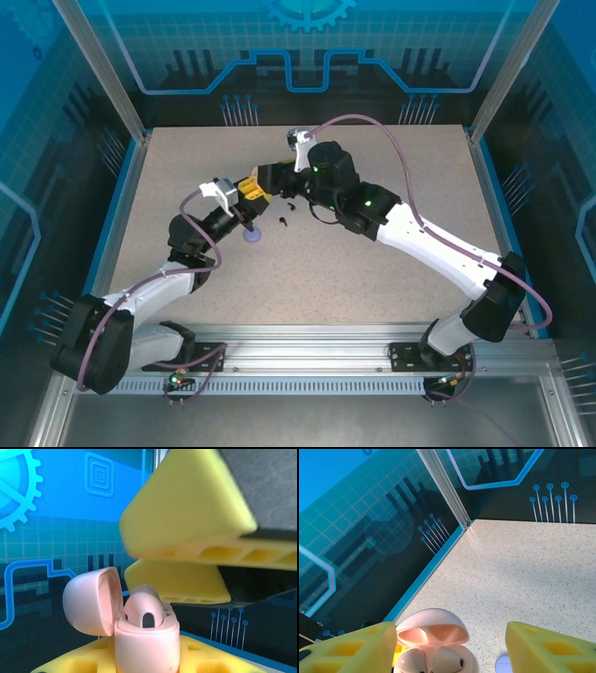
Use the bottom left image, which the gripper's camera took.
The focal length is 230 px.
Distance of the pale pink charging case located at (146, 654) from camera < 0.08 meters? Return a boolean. True
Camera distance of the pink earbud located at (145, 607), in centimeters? 6.5
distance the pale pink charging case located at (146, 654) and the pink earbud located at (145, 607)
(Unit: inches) 0.5
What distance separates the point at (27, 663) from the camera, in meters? 0.554
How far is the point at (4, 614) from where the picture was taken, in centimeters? 50.4
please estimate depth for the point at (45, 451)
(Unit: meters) 0.548
